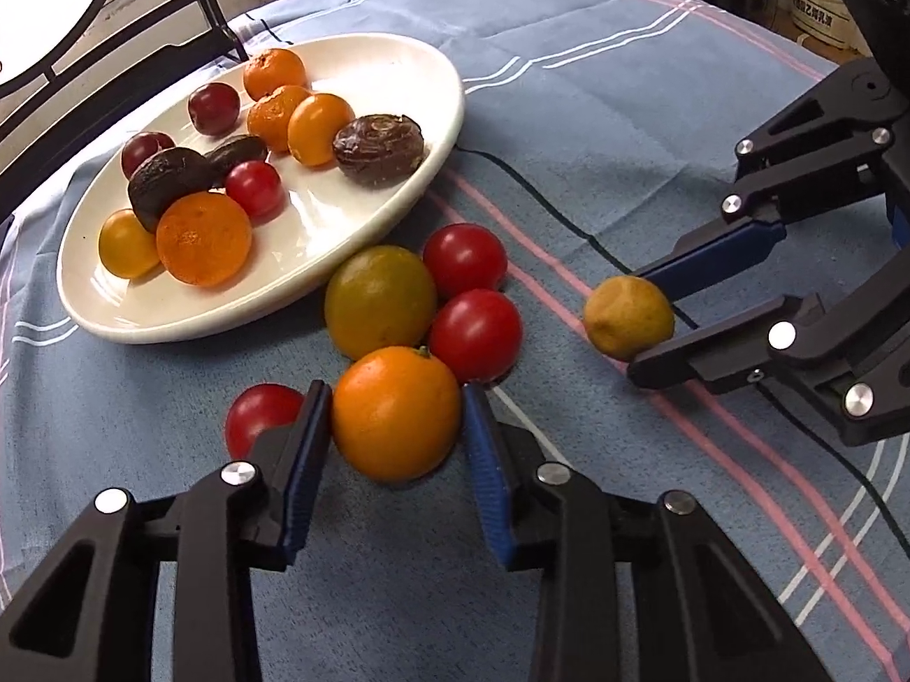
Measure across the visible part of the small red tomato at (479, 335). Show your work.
Physical span ≈ 2.8 cm
Opposite edges: (447, 303), (510, 367)
Span in the image = sqrt((510 - 447)^2 + (367 - 303)^2) = 90 px
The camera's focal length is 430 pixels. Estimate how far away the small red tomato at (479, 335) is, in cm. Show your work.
Distance = focal length * physical span / span in the image = 430 * 2.8 / 90 = 13.4 cm
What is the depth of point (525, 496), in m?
0.075
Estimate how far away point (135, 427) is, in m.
0.155
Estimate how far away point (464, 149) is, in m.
0.214
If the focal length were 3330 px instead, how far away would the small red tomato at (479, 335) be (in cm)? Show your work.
Distance = focal length * physical span / span in the image = 3330 * 2.8 / 90 = 103.6 cm
